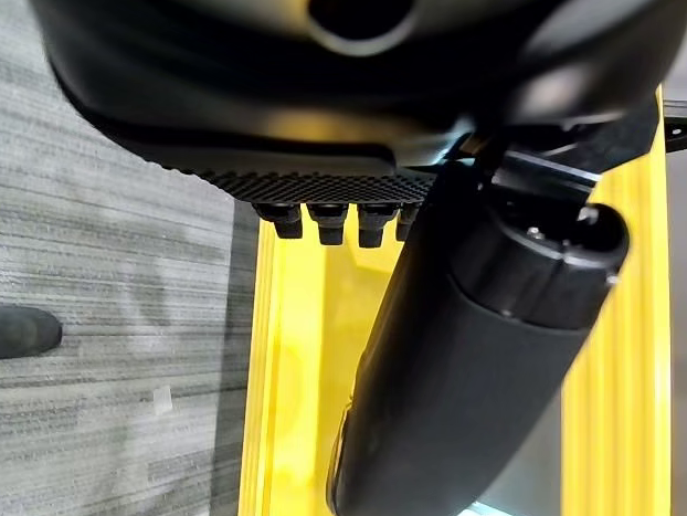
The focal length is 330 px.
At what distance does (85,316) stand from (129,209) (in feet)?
0.55

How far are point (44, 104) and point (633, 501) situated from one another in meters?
0.73

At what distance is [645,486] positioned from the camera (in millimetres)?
175

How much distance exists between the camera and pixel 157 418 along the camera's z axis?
0.53 meters

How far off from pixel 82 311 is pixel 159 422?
0.20m

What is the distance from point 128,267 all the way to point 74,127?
0.21 metres

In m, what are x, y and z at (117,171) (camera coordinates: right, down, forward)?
(-0.340, -0.129, 0.525)

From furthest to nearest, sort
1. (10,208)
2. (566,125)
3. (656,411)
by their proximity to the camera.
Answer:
(10,208)
(656,411)
(566,125)

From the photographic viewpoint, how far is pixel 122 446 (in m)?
0.49

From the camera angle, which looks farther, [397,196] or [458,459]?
[397,196]

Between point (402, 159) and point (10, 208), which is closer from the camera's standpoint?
point (402, 159)

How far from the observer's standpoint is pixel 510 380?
0.06 m

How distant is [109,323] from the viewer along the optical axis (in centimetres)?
50.1

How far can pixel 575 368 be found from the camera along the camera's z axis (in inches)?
8.12

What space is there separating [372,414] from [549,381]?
3.7 cm

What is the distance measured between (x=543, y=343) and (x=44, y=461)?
0.62 metres

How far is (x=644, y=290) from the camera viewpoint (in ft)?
0.62

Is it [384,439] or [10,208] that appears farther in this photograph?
[10,208]

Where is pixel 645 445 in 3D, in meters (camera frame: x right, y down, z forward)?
(0.170, 0.106, 0.178)

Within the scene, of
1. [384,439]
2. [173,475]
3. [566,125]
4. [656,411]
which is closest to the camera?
[566,125]

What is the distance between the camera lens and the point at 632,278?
19.4 cm

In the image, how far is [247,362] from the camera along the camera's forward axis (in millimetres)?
630

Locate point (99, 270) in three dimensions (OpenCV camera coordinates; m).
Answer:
(-0.353, 0.018, 0.501)
